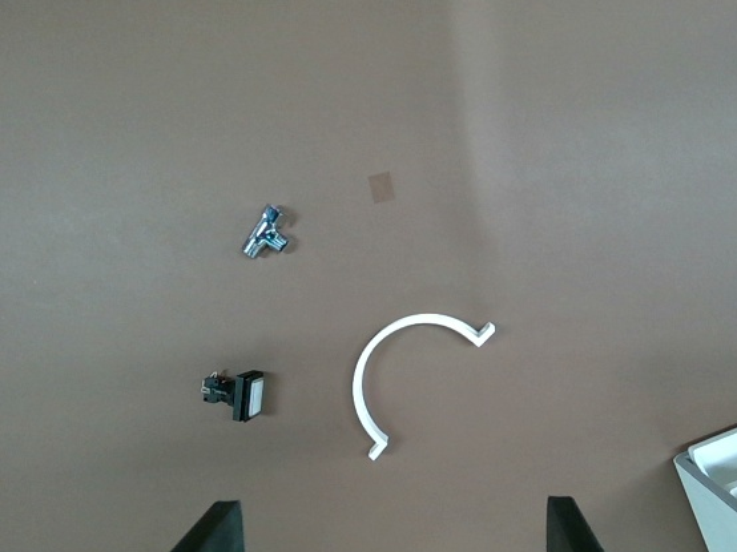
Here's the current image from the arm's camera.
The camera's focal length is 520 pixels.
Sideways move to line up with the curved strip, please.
Right: 0.7 centimetres
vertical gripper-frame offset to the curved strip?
Up: 2.2 centimetres
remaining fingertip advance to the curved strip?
Around 40.6 centimetres
